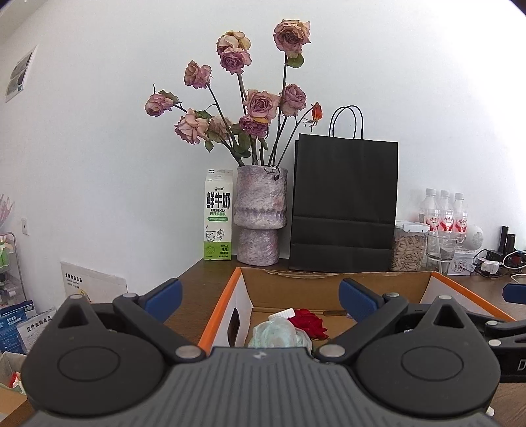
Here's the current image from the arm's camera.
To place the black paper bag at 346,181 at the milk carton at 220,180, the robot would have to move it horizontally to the left in the image.
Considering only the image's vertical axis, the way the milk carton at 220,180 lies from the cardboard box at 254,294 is up.
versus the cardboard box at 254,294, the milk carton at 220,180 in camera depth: farther
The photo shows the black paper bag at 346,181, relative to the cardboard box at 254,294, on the right.
